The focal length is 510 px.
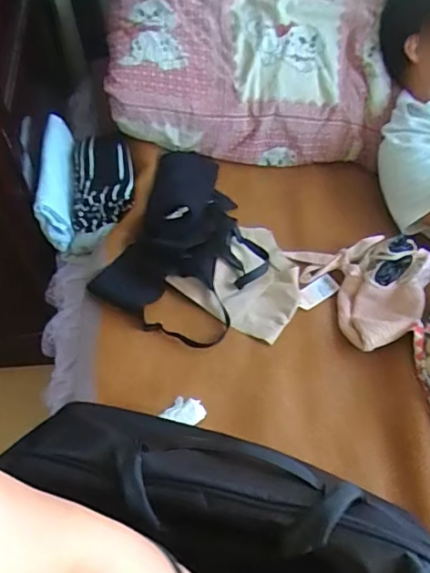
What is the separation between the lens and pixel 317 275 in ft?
3.166

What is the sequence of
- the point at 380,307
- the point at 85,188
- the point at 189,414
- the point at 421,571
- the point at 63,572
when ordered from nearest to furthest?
the point at 63,572 < the point at 421,571 < the point at 189,414 < the point at 380,307 < the point at 85,188

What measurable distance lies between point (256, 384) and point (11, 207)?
0.578 metres

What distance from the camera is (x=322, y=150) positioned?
1.123m

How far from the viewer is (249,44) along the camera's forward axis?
1.080 m

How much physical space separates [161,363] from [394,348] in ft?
1.319

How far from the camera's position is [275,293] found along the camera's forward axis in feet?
3.061

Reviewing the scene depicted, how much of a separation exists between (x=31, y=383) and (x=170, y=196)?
2.297ft

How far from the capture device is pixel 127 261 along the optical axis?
3.110ft

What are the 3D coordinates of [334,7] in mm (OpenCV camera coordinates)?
(245, -564, 1116)

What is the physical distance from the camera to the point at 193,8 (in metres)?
1.103

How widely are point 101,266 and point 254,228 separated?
309 millimetres

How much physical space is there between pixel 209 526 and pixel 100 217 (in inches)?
26.77

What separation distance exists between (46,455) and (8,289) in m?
0.745

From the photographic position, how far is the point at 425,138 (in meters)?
0.978

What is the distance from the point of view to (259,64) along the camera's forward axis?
3.508 feet

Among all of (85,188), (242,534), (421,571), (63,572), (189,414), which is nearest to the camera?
(63,572)

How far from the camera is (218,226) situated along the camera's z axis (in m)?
0.966

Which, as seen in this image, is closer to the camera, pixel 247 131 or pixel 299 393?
pixel 299 393

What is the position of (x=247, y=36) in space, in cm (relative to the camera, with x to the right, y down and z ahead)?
(6.5, -49.3, 108.6)

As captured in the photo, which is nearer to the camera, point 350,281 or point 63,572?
point 63,572

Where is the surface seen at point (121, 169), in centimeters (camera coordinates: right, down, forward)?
(-18.9, -23.1, 106.7)

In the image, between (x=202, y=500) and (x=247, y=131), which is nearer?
(x=202, y=500)
